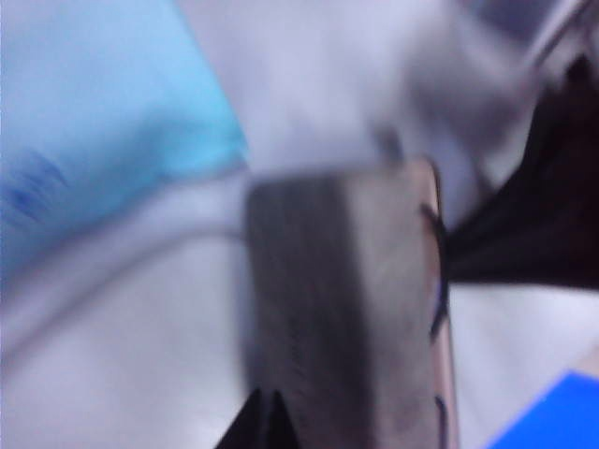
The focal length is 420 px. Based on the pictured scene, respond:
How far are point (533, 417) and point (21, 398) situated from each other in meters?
0.228

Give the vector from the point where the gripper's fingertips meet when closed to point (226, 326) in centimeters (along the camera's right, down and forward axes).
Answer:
(-2.1, 0.0, 6.6)

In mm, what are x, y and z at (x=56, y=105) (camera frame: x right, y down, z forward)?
(-62, -30, 106)

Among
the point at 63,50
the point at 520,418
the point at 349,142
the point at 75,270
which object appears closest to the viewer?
the point at 63,50

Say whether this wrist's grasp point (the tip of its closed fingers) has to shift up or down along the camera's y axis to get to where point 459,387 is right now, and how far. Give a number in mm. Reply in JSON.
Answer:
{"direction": "down", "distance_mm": 38}

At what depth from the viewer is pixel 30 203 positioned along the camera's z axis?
10.9 cm

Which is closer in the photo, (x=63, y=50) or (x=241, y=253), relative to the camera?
(x=63, y=50)

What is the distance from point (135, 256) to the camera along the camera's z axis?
14.8cm

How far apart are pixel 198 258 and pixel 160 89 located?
0.063 meters

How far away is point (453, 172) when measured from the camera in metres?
0.193

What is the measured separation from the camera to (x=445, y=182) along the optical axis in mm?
192

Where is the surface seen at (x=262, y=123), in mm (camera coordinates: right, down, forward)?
(-17, -39, 162)

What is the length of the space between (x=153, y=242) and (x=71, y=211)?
34 mm

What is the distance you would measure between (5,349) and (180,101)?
0.322ft

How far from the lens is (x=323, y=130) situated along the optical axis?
0.558 feet

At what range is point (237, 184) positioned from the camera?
159 mm

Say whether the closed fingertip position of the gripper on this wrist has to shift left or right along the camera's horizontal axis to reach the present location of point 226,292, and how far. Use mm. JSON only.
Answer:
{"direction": "left", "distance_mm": 21}

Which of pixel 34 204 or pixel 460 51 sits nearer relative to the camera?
pixel 34 204

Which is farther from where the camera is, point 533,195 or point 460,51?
point 460,51

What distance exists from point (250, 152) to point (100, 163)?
0.058 metres

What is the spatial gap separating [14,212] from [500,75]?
0.199 meters

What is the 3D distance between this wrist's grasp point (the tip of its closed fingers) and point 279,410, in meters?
0.009

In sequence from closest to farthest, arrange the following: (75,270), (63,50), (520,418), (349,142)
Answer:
(63,50)
(75,270)
(349,142)
(520,418)

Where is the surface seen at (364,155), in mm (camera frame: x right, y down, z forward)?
(24, -29, 177)

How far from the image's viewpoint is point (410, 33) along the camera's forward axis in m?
0.182

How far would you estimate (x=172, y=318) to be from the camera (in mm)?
154

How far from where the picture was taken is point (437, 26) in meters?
0.186
